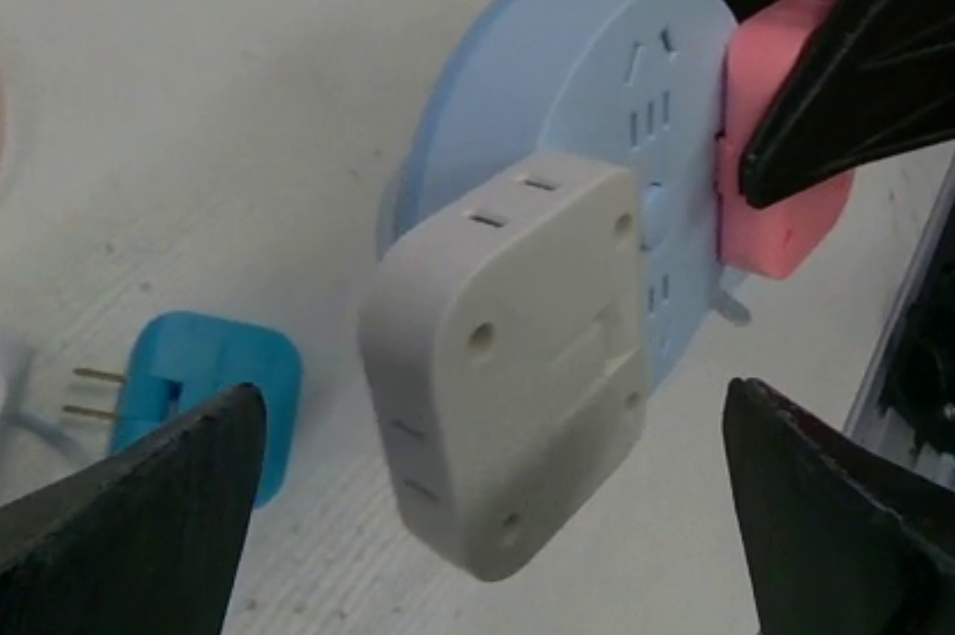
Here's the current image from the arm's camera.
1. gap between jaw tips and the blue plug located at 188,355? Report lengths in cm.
About 19.4 cm from the blue plug located at 188,355.
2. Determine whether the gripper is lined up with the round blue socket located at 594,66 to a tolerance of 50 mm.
yes
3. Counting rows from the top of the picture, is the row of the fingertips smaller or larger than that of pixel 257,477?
The row number is smaller for the fingertips.
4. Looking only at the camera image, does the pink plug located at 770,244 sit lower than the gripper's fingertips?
No.
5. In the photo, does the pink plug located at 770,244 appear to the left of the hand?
no
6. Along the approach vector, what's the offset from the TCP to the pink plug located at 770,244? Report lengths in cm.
Close to 6.3 cm.
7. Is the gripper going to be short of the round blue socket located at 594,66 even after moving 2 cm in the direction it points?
yes
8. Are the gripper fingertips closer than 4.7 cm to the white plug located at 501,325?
yes
